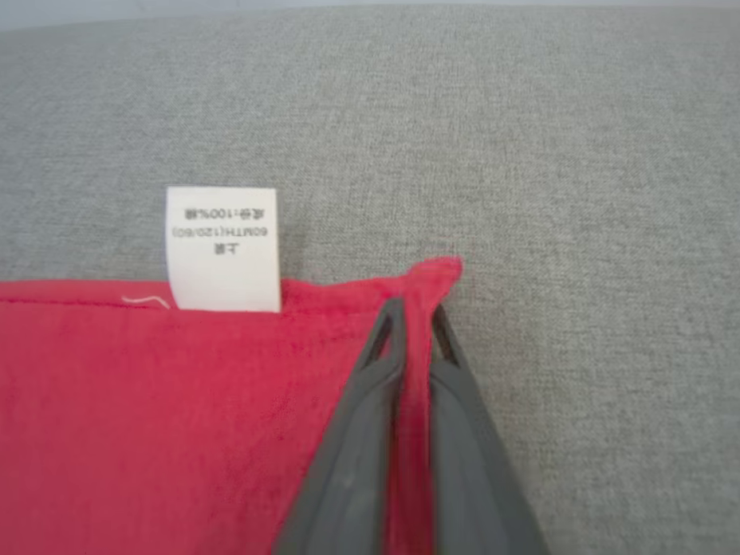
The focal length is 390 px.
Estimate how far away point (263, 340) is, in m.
0.104
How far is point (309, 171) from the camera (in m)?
0.132
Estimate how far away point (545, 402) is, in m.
0.095
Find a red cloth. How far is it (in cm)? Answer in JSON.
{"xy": [121, 420], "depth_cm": 9.5}
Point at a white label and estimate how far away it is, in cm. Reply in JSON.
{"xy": [220, 218], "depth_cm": 9.3}
